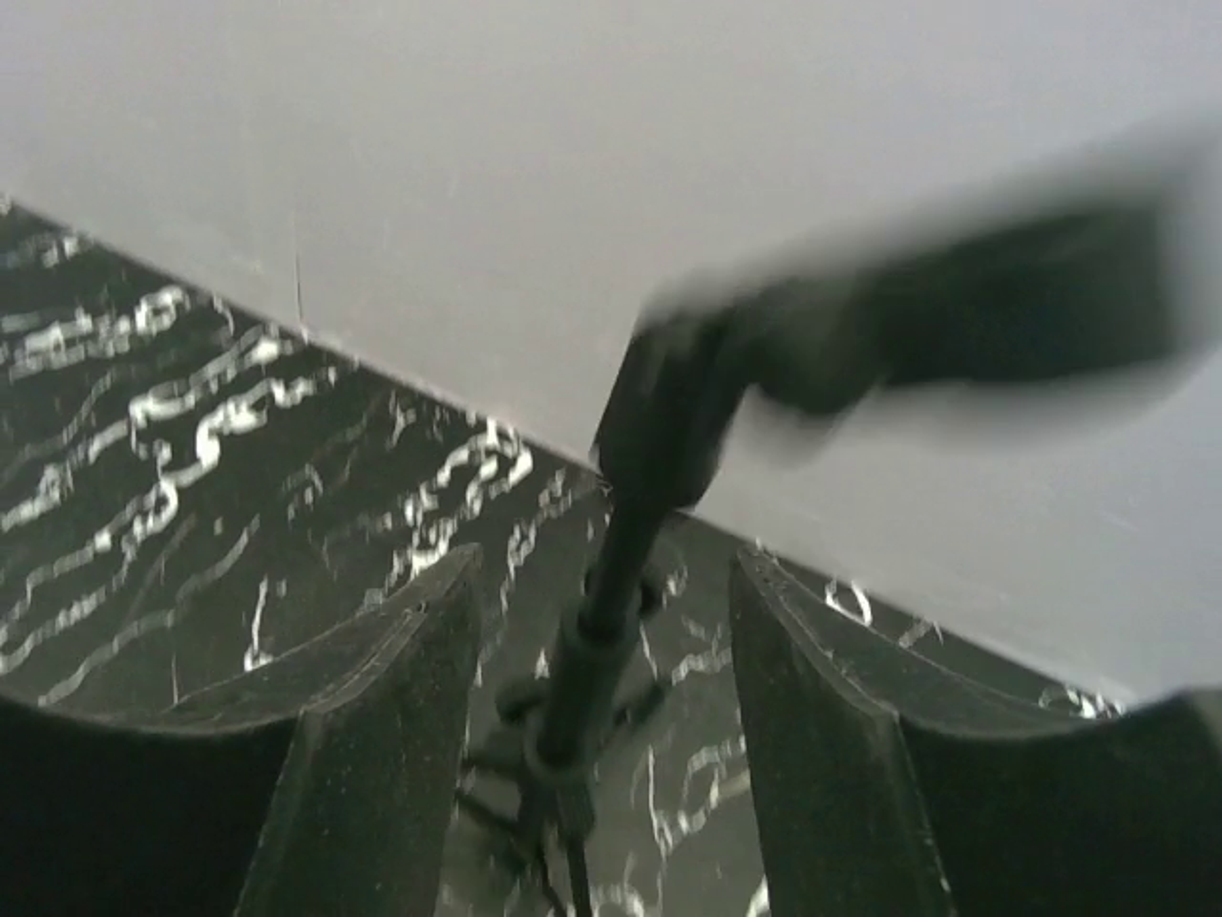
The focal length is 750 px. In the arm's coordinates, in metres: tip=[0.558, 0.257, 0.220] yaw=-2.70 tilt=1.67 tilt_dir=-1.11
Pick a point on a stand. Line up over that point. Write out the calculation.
Stand: pixel (562, 717)
Going straight down, the gripper lands at: (603, 569)
Gap right in the image ≈ 0.000 m
Gap up in the image ≈ 0.005 m (measured in the arm's xy plane; from this camera angle, the point appears below the landing spot)
Image right, in the arm's axes = (cos(yaw), sin(yaw)) = (cos(-2.70), sin(-2.70)) = (-0.904, -0.427)
Image up, in the arm's axes = (-sin(yaw), cos(yaw)) = (0.427, -0.904)
Move = gap right × image right + gap up × image up = 0.000 × (-0.904, -0.427) + 0.005 × (0.427, -0.904) = (0.002, -0.005) m
Target = tip + move = (0.558, 0.257) + (0.002, -0.005) = (0.560, 0.252) m
Length of the move = √(0.002² + (-0.005)²) = 0.005 m
Lined up before moving (within 0.02 m)? 0.005 < 0.02, so yes
